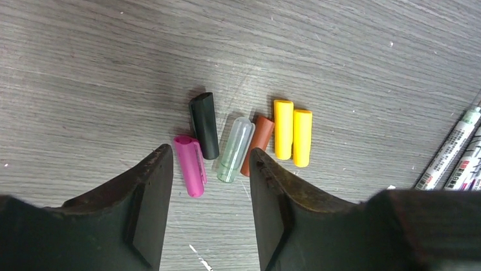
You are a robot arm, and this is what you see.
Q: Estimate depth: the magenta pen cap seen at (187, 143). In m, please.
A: 0.166 metres
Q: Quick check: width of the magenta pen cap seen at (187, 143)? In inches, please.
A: 0.6 inches
